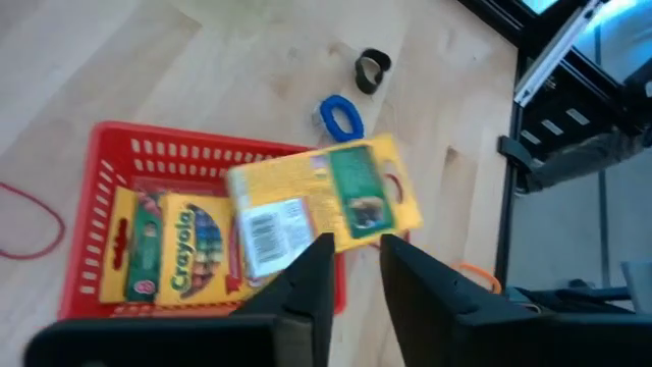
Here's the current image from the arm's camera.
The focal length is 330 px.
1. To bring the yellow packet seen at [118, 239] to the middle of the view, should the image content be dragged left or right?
right
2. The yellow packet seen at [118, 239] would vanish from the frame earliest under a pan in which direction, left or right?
right
